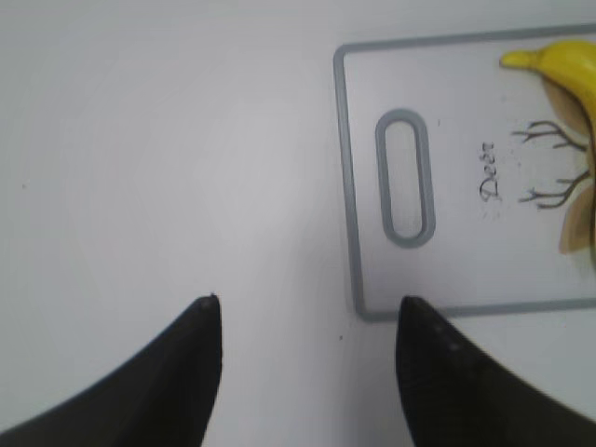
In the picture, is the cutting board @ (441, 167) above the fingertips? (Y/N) Y.
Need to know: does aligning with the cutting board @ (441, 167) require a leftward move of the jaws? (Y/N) N
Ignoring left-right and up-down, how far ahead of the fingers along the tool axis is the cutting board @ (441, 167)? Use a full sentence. The axial distance from the jaws to the cutting board @ (441, 167) is 0.242 m.
